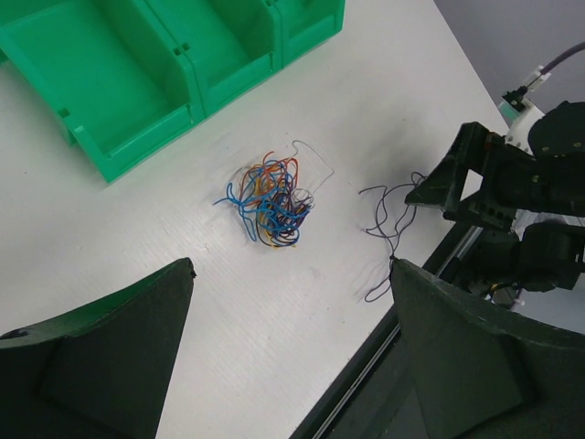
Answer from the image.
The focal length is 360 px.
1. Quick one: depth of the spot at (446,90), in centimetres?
60.8 cm
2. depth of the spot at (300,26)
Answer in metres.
0.479 m
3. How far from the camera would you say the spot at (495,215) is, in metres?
0.416 m
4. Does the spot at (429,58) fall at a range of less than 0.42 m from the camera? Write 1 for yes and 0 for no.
0
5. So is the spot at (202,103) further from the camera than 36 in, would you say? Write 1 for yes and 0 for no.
0
